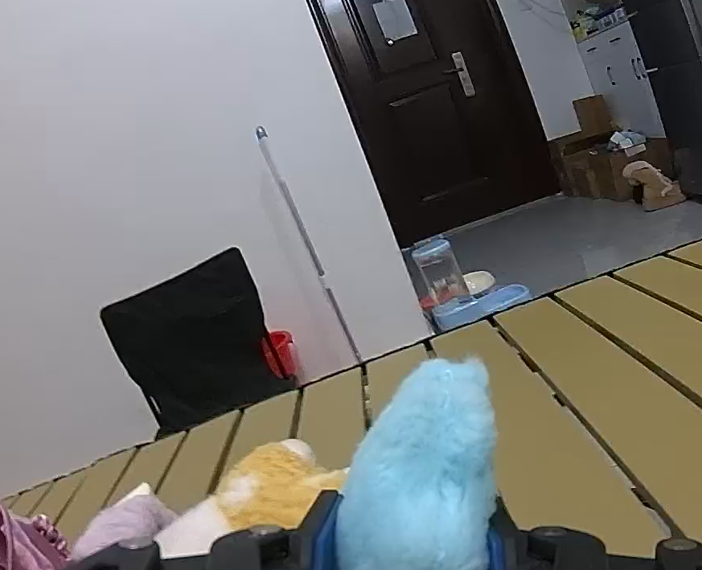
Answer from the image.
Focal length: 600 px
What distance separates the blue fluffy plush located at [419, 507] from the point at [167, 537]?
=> roughly 18.1 centimetres
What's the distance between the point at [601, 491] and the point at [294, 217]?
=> roughly 151.2 centimetres
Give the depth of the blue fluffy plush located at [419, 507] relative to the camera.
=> roughly 10.7 centimetres
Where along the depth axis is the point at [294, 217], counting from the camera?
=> roughly 169.6 centimetres
